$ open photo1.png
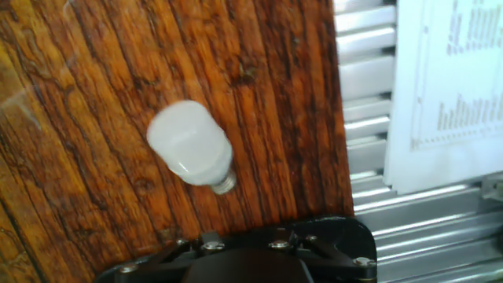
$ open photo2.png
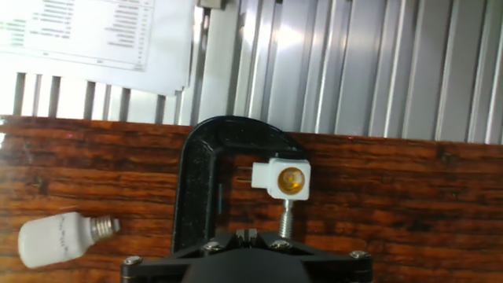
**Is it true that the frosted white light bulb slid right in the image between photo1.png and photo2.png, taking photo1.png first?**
no

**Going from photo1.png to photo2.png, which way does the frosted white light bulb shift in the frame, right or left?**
left

